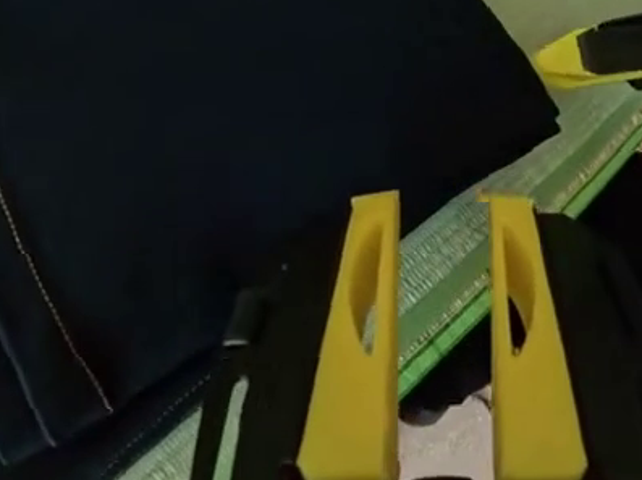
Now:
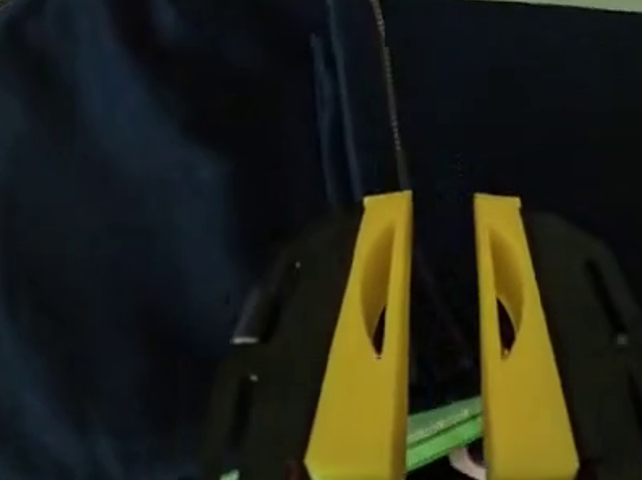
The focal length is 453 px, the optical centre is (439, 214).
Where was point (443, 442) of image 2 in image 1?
out of view
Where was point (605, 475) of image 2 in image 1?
on the gripper
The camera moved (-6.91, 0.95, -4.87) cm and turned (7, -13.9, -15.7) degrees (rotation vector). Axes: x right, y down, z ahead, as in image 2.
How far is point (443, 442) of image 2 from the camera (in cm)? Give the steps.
In image 1: out of view, so can't triangulate
Depth ≈ 23.4 cm
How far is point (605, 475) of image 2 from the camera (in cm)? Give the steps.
In image 1: it moves with the camera, so can't triangulate
Depth ≈ 6.0 cm
